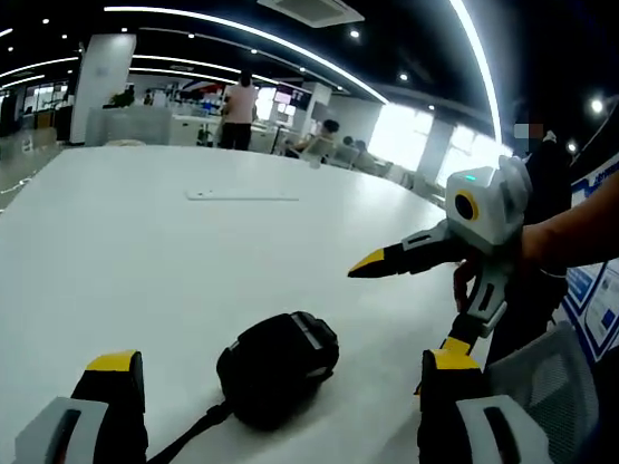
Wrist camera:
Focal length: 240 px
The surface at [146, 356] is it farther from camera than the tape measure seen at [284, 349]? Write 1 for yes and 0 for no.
1
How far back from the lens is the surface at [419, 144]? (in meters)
4.790
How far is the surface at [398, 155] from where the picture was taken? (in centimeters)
519.3
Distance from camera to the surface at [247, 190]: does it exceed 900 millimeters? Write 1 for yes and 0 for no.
0
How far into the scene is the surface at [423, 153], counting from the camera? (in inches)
187.6
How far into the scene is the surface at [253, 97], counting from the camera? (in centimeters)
265.2
